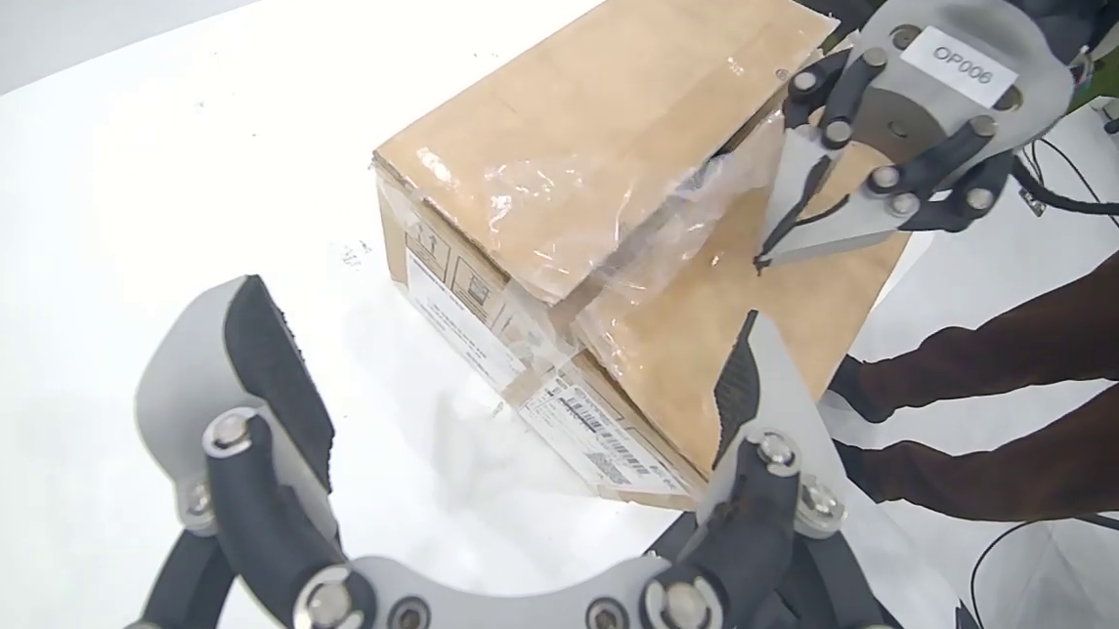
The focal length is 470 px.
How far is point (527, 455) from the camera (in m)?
0.349
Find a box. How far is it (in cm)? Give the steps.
Position in the image: (571, 217)
Endpoints: (526, 52), (823, 387)
Apparent span = √((823 - 526)² + (387 - 52)²) = 448 px
Real span ≈ 24.0 cm
Depth = focal length × real span / apparent span = 470 × 24.0 / 448 = 25.2 cm
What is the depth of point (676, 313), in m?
0.221
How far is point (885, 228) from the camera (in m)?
0.163
